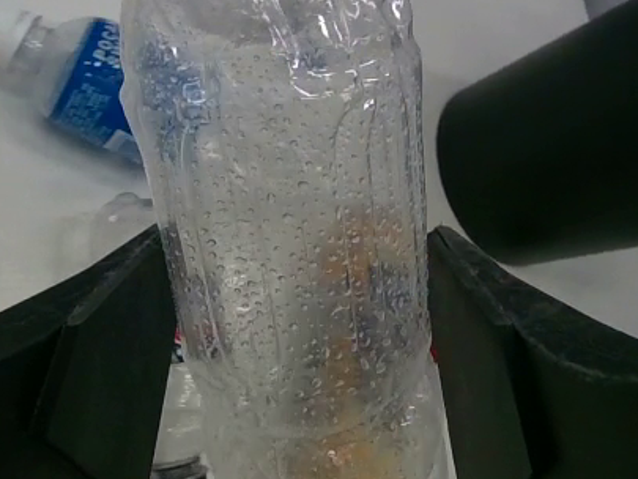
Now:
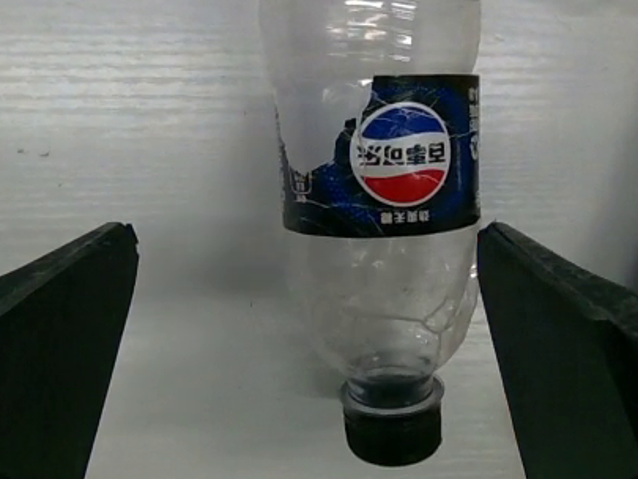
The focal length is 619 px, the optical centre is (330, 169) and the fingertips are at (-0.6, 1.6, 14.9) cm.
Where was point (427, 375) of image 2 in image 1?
[199, 460]
